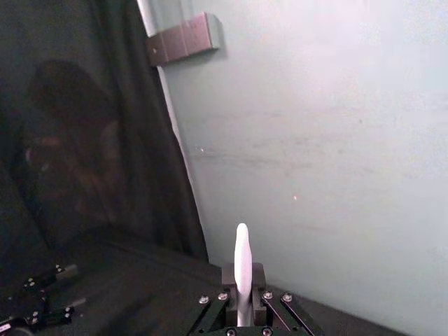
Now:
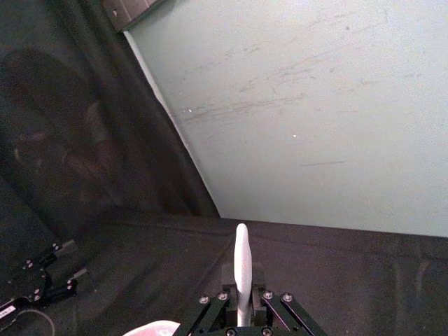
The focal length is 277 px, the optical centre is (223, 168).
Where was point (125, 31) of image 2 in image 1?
[159, 66]
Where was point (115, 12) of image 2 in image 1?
[154, 50]
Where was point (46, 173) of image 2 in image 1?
[52, 180]
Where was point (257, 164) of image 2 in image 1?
[254, 213]
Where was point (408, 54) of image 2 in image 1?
[408, 157]
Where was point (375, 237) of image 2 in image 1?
[355, 323]
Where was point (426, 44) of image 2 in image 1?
[424, 153]
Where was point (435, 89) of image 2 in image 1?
[426, 192]
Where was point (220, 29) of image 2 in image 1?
[248, 90]
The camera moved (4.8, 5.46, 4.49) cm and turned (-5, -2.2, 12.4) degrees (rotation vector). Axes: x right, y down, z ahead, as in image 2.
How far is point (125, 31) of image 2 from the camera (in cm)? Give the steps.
Match in image 1: (159, 66)
Lens distortion: small
Without the rotation = (159, 66) rotated by (5, 2.2, -12.4) degrees = (145, 55)
Parallax in y = 55 − 31 = 24 px
Pixels from centre = 55 − 168 = -113 px
Depth = (focal length × move down − pixels from centre × move ahead) ÷ parallax = (277 × 5.46 − (-113) × 4.49) ÷ 24 = (1512.42 − (-507.37)) ÷ 24 = 2019.79 ÷ 24 = 84.2 cm
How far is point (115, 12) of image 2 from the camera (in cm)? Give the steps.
Match in image 1: (154, 50)
Lens distortion: small
Without the rotation = (154, 50) rotated by (5, 2.2, -12.4) degrees = (136, 39)
Parallax in y = 39 − 12 = 27 px
Pixels from centre = 39 − 168 = -129 px
Depth = (focal length × move down − pixels from centre × move ahead) ÷ parallax = (277 × 5.46 − (-129) × 4.49) ÷ 27 = (1512.42 − (-579.21)) ÷ 27 = 2091.63 ÷ 27 = 77.5 cm
